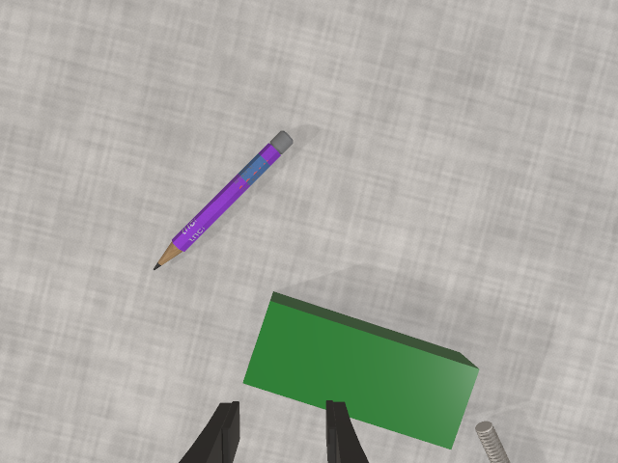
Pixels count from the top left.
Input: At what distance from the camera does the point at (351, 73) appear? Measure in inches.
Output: The point at (351, 73) sits about 10 inches away.
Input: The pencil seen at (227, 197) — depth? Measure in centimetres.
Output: Around 24 centimetres.
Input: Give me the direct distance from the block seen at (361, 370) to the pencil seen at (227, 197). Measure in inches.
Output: Straight line: 4 inches.
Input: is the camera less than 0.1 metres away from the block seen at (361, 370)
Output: No
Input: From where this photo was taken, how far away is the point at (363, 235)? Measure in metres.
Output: Approximately 0.25 metres.
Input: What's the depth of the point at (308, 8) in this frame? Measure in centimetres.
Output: Maybe 24 centimetres.
